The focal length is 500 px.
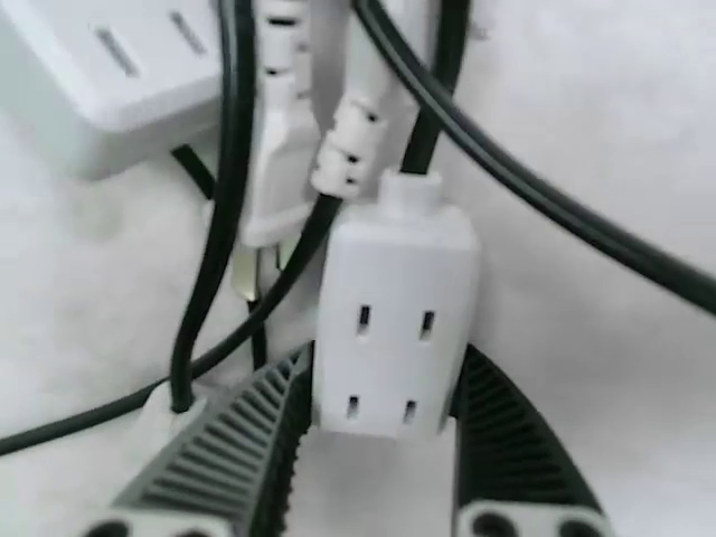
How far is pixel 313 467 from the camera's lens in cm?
14.4

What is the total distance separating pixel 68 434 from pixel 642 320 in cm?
15.3

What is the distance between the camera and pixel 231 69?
0.086m

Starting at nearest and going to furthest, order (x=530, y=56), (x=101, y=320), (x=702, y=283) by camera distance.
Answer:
(x=702, y=283) < (x=530, y=56) < (x=101, y=320)

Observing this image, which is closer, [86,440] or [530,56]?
[530,56]

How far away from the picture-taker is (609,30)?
97 millimetres

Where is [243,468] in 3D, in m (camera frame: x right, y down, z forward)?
(-0.019, 0.033, 0.084)

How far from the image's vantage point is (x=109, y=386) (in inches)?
5.31

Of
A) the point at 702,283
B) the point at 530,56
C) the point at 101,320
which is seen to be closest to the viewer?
the point at 702,283

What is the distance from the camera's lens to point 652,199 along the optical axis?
0.360 feet

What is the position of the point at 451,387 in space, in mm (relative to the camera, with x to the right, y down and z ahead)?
(20, 25, 107)

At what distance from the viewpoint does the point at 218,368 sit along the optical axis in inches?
5.33

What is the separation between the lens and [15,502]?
15.4 centimetres

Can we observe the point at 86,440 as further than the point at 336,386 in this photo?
Yes

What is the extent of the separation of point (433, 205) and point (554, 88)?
0.111 ft

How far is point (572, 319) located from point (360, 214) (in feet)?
0.197

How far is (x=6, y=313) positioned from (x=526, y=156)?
0.130 metres

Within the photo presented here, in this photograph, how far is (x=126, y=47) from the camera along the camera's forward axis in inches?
3.18

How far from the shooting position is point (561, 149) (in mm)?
106

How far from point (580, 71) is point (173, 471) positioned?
104mm

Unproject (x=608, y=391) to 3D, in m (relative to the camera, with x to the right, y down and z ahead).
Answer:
(0.064, 0.031, 0.130)

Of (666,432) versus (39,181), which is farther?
(666,432)

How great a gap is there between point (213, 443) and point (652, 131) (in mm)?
105
